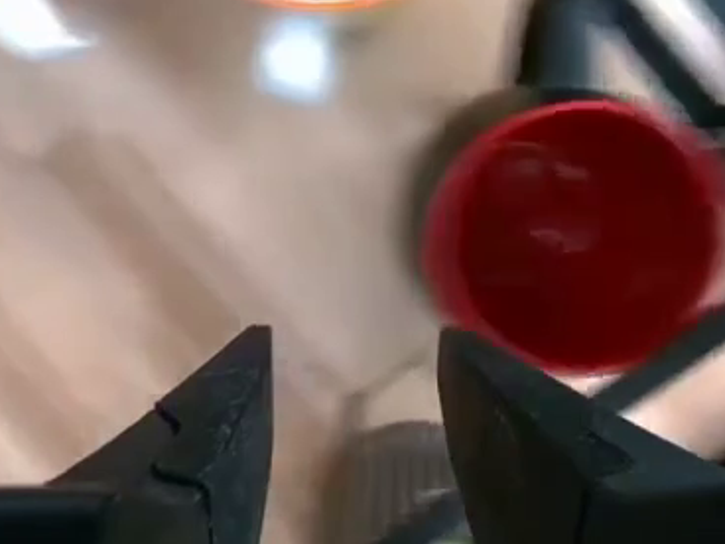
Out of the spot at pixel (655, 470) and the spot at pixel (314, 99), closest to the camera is the spot at pixel (655, 470).
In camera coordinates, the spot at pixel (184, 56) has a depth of 0.29 metres.
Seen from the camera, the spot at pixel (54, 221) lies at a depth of 0.36 metres.
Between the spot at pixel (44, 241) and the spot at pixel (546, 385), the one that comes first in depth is the spot at pixel (546, 385).
